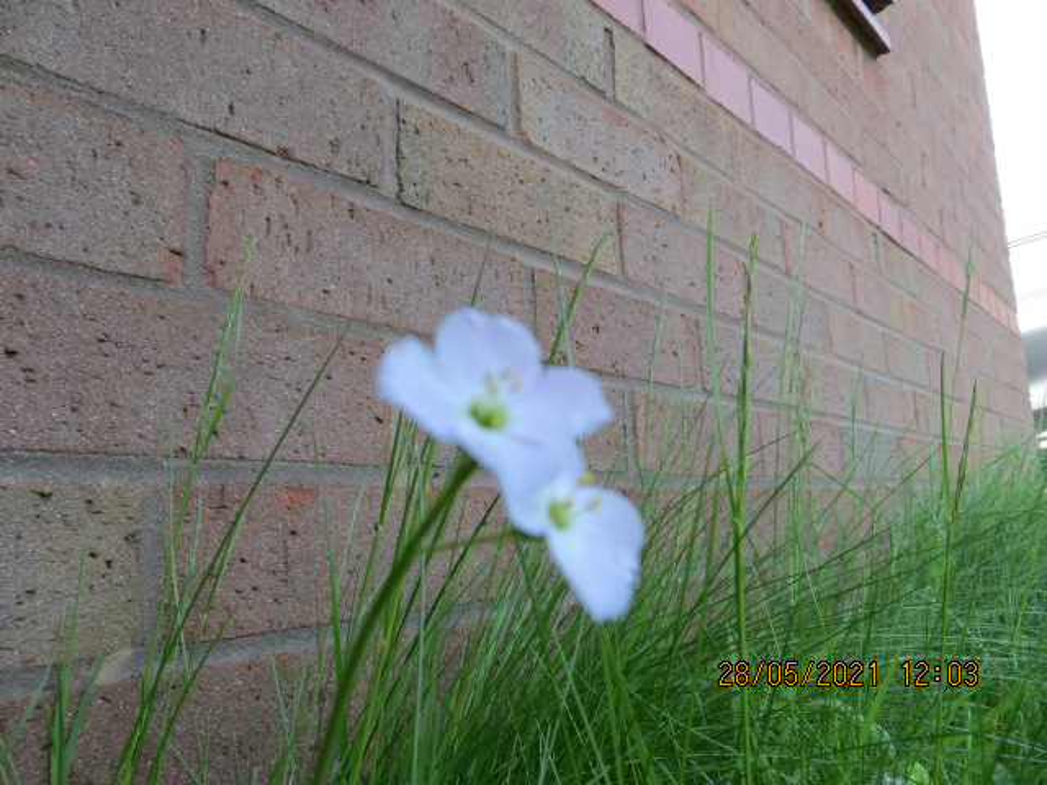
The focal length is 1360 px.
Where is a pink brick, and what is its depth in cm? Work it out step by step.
Location: (727, 80)
Endpoints: (702, 36), (750, 121)
Apparent span = √((750 - 702)² + (121 - 36)²) = 98 px
True span ≈ 10.1 cm
Distance from the camera = focal length · true span / apparent span = 1360 · 10.1 / 98 = 140.2 cm
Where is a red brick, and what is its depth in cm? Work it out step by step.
Location: (347, 257)
Endpoints: (210, 218), (530, 309)
Apparent span = √((530 - 210)² + (309 - 218)²) = 333 px
True span ≈ 20.9 cm
Distance from the camera = focal length · true span / apparent span = 1360 · 20.9 / 333 = 85.4 cm
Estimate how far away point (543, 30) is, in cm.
106.4
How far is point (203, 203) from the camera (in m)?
0.775
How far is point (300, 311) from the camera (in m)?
0.819
